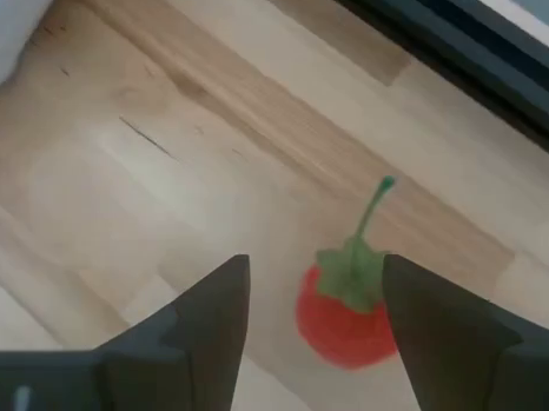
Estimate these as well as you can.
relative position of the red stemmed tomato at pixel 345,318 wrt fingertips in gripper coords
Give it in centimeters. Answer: 0.8 cm to the right, 2.0 cm down, 0.2 cm forward
